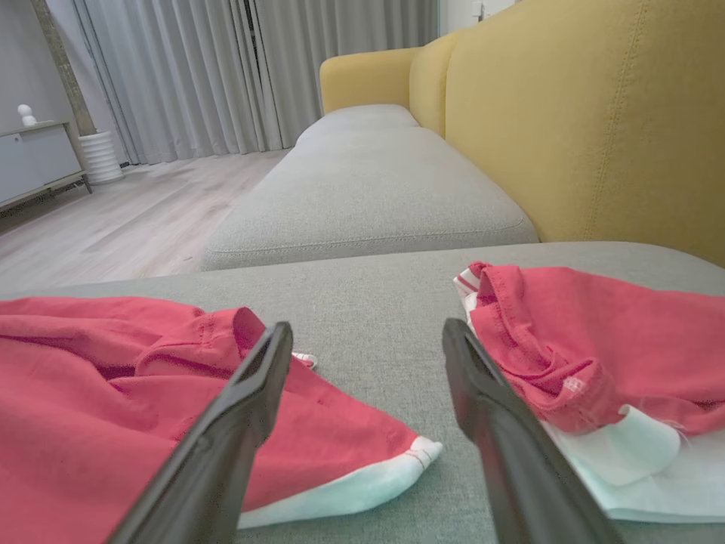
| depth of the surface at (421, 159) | 34.1 inches. |
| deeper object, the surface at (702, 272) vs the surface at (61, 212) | The surface at (61, 212). |
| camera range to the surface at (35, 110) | 102.5 inches. |
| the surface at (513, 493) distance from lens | 2.3 inches. |
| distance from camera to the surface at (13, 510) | 5.9 inches. |
